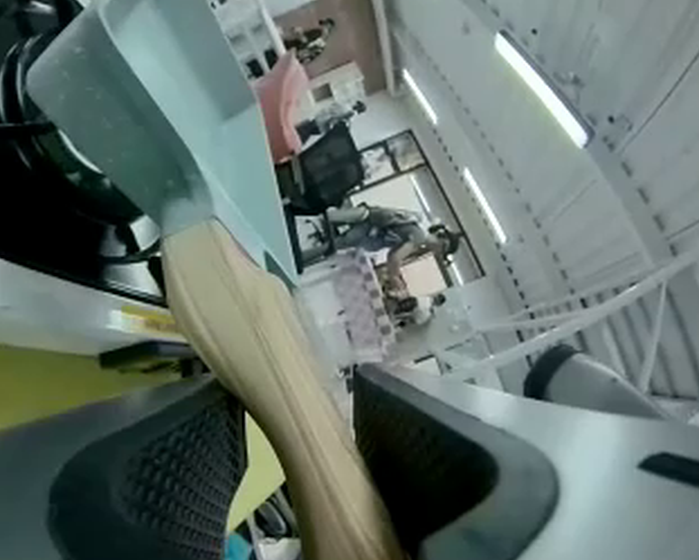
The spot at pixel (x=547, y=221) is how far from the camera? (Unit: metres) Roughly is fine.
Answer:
About 3.67 m.
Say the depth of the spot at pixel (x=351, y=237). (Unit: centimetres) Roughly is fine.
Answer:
About 256 cm.
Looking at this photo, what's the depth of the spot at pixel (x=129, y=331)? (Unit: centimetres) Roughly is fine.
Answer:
About 18 cm.
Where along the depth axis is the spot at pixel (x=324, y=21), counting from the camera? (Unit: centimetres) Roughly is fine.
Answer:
About 405 cm.
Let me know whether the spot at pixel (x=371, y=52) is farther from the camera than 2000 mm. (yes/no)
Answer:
Yes.
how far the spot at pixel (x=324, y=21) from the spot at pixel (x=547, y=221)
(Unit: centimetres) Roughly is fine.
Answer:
About 407 cm.
